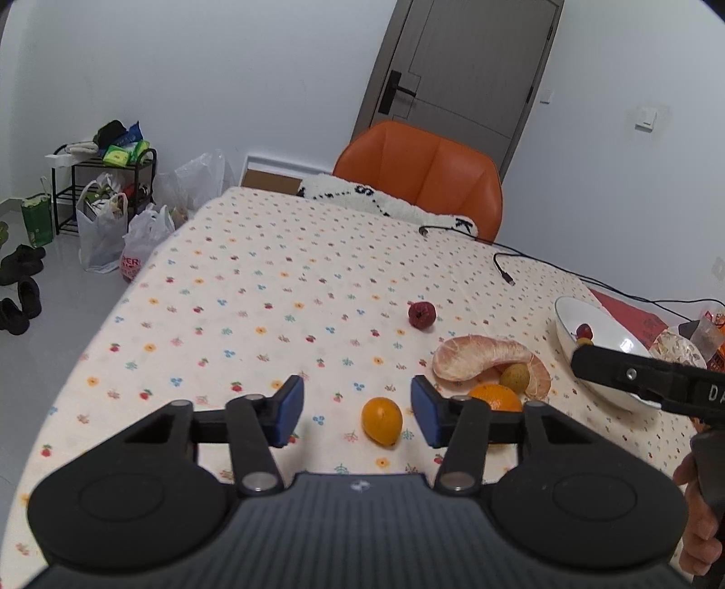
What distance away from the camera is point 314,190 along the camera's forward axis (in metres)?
0.799

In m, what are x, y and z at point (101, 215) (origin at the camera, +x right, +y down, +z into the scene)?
(-1.107, -0.376, 1.098)

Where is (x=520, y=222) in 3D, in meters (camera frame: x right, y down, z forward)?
(0.798, -0.400, 1.512)

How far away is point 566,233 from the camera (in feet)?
3.959

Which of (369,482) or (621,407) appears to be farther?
(621,407)

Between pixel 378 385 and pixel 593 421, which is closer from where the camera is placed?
pixel 378 385

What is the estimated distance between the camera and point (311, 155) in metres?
1.551

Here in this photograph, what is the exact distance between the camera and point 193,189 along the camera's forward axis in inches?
51.55

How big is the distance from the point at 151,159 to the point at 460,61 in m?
1.635

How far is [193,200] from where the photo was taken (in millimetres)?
1331

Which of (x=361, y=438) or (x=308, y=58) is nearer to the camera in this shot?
(x=361, y=438)

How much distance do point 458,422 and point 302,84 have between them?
167.3 cm

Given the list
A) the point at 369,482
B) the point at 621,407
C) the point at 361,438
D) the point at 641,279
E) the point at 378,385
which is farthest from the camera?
the point at 641,279

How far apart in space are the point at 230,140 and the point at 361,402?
1642mm

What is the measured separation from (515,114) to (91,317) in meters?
2.252

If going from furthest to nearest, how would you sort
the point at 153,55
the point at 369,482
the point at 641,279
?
the point at 153,55 > the point at 641,279 > the point at 369,482

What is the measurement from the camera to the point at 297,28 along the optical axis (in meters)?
1.168

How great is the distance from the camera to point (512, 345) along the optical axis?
260mm

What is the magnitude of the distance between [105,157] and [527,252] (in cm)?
205.5

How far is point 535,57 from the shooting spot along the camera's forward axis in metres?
1.287

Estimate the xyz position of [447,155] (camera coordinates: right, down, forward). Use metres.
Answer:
(0.250, -0.419, 0.870)

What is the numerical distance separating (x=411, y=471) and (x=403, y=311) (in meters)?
0.163

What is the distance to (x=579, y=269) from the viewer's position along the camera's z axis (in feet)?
3.653
